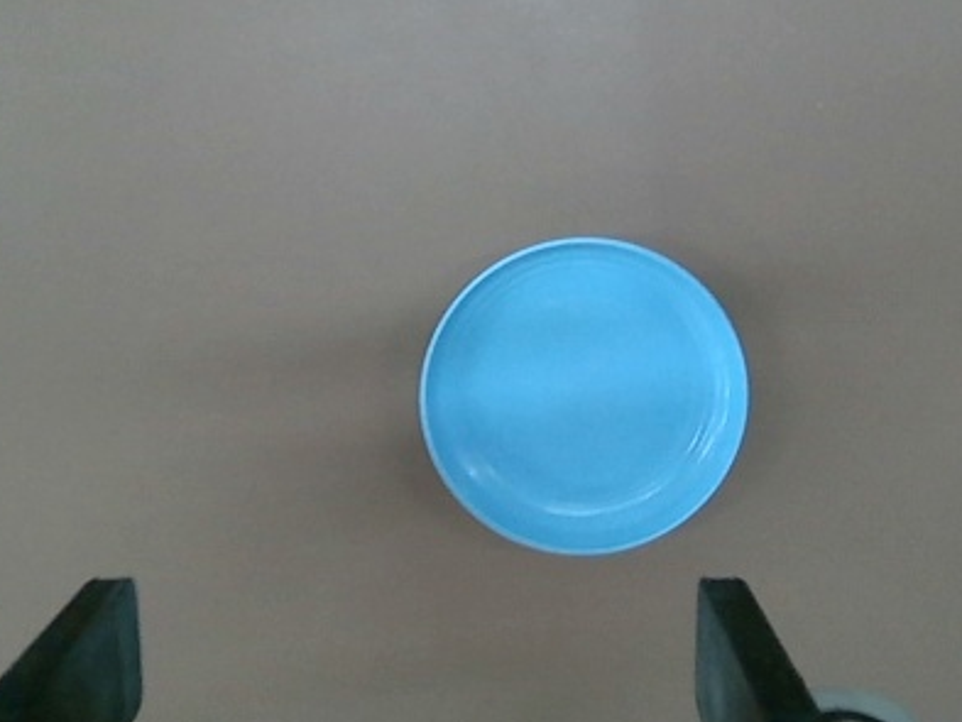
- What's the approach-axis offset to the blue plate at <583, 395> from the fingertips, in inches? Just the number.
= 16.6
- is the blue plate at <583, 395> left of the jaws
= no
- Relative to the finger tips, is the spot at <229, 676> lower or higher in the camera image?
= lower
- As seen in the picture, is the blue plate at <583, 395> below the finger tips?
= no
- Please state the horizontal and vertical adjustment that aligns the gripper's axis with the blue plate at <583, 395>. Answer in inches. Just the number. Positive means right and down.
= [2.9, 2.8]
